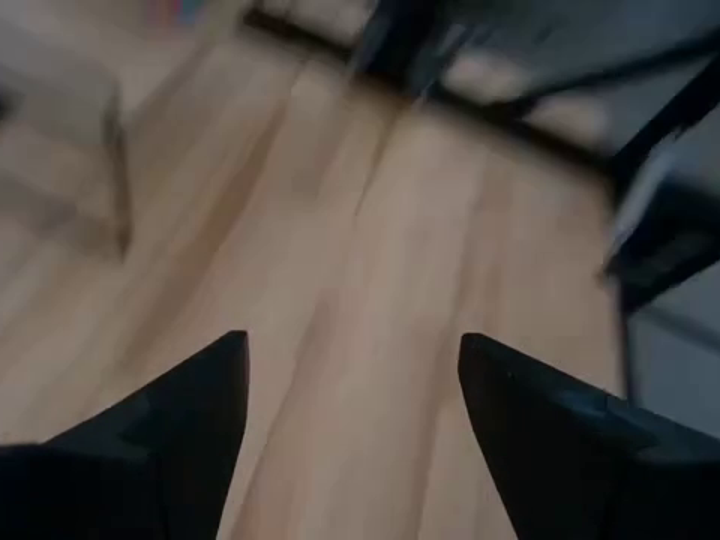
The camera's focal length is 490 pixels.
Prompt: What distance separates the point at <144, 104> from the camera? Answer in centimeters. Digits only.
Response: 35.2

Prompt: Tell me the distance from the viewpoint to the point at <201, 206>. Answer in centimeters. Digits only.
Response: 50.2

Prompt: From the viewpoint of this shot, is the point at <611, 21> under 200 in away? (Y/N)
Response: Y

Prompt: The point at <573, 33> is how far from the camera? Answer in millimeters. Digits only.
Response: 3206

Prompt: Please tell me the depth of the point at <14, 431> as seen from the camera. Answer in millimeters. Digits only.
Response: 334

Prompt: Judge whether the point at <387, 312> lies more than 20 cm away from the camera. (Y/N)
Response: Y

